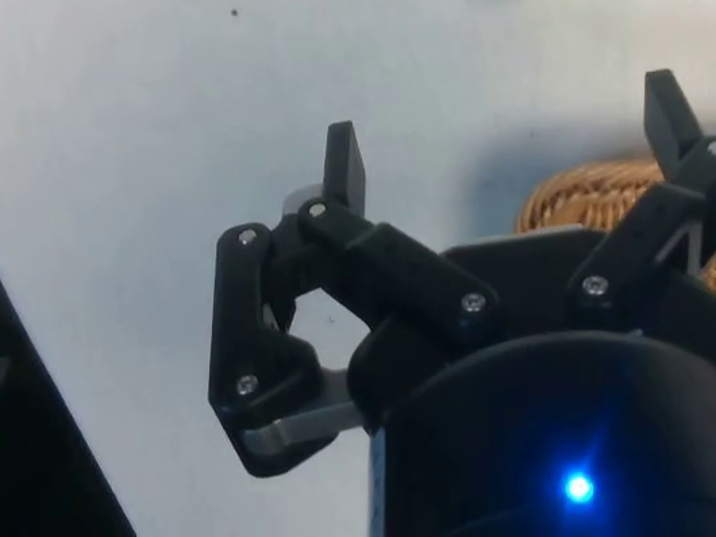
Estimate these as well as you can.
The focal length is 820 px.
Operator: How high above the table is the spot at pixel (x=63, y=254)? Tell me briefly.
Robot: The spot at pixel (x=63, y=254) is 0.000 m above the table.
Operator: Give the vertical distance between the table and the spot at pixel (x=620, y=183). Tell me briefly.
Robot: Measured up from the table, the spot at pixel (x=620, y=183) is at 0.066 m.
